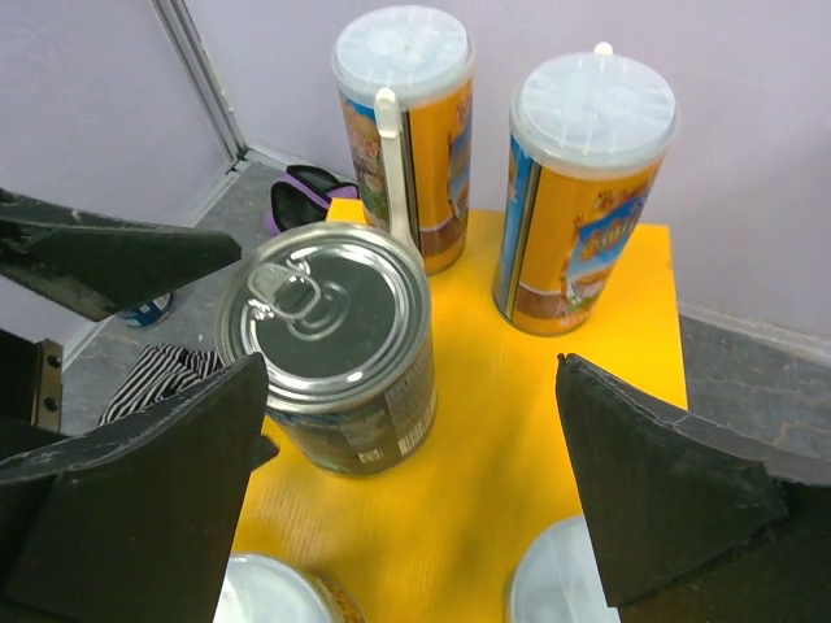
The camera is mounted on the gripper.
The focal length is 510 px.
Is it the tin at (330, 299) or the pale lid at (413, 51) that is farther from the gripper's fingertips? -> the pale lid
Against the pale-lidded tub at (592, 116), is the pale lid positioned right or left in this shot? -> left
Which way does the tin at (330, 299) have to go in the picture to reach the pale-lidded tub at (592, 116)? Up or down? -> up
